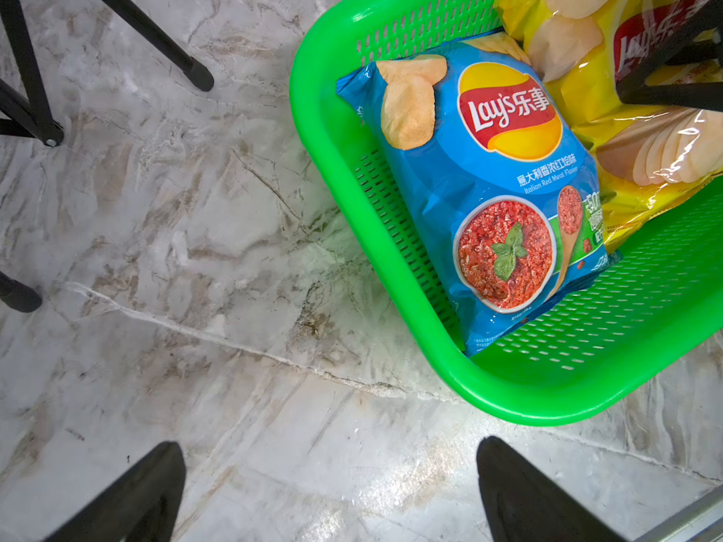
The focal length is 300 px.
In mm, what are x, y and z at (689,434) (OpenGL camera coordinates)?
(260, -123, -269)

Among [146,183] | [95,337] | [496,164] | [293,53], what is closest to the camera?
[496,164]

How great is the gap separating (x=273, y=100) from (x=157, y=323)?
21.4 centimetres

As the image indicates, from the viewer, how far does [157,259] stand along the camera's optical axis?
24.1 cm

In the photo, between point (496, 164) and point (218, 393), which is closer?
point (496, 164)

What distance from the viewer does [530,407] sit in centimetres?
16.3

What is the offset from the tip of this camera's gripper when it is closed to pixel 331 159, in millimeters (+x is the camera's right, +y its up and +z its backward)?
(-8, 112, -80)

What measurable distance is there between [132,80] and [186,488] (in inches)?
13.32

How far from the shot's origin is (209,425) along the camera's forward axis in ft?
0.73

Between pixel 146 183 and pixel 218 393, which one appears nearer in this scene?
pixel 218 393

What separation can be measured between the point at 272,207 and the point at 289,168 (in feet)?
0.12

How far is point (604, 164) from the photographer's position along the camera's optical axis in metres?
0.24

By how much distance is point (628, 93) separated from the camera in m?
0.22

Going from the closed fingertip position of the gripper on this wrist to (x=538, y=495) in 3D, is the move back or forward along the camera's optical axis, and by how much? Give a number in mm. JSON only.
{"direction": "back", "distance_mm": 22}

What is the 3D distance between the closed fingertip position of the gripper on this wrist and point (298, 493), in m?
0.17

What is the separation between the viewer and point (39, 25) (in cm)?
27.0

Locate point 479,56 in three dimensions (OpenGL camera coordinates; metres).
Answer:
(0.078, 0.135, -0.219)

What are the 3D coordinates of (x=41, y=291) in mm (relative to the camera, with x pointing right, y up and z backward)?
(-266, -16, -224)

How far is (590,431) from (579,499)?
0.05 meters

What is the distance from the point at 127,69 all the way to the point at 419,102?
0.28m

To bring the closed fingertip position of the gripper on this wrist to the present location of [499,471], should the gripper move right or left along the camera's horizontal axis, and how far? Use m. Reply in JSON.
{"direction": "right", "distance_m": 0.046}

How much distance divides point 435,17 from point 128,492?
29.0 centimetres

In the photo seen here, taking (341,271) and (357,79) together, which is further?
(341,271)

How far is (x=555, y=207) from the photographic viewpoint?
0.677 ft

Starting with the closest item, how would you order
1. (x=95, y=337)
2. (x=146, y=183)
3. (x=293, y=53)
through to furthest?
1. (x=95, y=337)
2. (x=146, y=183)
3. (x=293, y=53)

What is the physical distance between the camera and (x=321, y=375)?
0.787 ft

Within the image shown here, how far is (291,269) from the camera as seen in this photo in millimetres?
254
